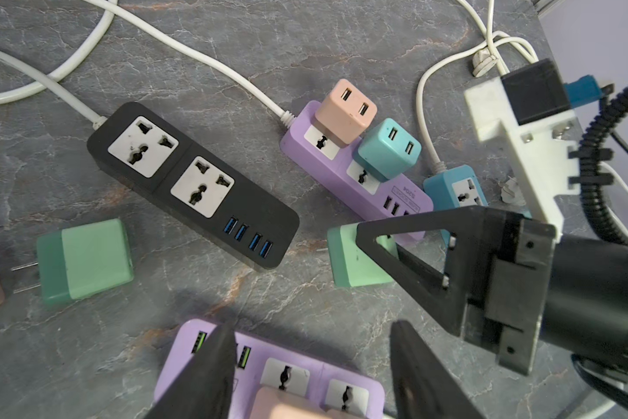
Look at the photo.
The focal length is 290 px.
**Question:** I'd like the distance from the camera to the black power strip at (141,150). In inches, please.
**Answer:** approx. 8.4 inches

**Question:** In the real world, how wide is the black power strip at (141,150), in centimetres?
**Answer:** approx. 5.2 centimetres

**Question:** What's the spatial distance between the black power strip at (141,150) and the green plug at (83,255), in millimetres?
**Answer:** approx. 74 millimetres

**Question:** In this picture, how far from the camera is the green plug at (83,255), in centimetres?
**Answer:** approx. 18.6 centimetres

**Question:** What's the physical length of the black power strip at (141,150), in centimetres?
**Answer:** approx. 15.8 centimetres

